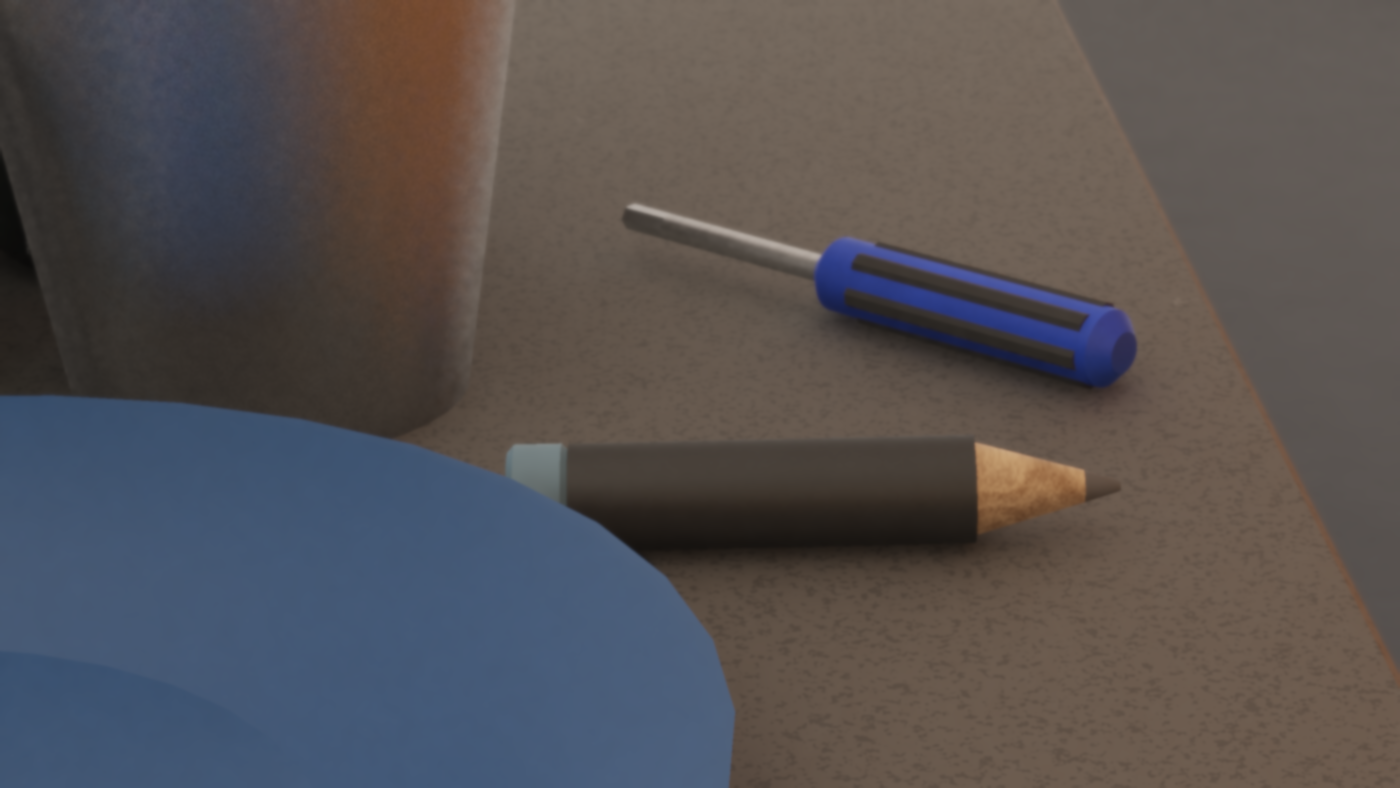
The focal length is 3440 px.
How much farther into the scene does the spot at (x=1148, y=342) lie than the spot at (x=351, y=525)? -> about 10.3 centimeters
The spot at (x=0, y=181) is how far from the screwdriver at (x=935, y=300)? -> about 17.1 centimeters
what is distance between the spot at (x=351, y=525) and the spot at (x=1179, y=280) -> about 18.9 centimeters
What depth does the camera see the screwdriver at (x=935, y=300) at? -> about 56.5 centimeters
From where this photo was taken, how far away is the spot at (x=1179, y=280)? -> about 60.0 centimeters
